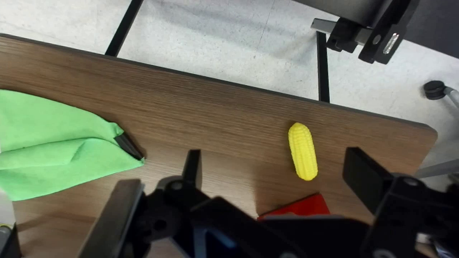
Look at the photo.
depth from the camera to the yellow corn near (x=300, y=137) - 36 cm
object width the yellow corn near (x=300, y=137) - 3 cm
